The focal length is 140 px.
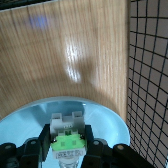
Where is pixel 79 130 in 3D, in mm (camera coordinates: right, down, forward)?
(-5, 50, 144)

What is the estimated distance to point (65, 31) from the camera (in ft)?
0.401

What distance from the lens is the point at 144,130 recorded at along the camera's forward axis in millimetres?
161

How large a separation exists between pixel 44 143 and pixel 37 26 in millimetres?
105

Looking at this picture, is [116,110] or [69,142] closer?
[69,142]

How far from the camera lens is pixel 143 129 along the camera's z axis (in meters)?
0.163

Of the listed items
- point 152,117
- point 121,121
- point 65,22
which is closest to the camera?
point 65,22

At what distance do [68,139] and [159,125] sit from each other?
0.090 metres

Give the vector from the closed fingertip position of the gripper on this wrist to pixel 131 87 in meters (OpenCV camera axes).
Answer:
(0.076, -0.059, 0.002)

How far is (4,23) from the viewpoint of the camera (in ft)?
0.355

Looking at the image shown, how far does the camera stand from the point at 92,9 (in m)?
0.120

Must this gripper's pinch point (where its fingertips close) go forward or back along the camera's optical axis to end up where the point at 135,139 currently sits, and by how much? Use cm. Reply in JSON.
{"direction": "forward", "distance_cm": 2.6}

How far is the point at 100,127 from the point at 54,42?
4.78 inches

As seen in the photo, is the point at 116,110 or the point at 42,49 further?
the point at 116,110

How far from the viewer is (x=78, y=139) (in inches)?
5.47

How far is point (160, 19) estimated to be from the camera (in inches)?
4.01

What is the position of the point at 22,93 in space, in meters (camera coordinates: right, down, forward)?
(-0.065, 0.010, 0.140)

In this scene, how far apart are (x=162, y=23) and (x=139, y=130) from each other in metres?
0.124

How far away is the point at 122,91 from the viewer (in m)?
0.167

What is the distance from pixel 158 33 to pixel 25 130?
6.45 inches

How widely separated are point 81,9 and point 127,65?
75 millimetres

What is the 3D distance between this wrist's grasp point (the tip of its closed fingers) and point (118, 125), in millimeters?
65

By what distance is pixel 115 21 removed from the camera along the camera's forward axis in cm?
12.9

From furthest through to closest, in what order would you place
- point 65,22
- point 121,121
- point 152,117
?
point 121,121
point 152,117
point 65,22

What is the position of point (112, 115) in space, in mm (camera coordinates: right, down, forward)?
(33, 37, 161)

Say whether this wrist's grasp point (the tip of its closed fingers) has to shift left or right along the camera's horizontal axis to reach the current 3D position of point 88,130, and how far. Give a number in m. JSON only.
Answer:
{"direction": "right", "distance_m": 0.024}

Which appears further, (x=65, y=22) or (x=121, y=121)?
(x=121, y=121)
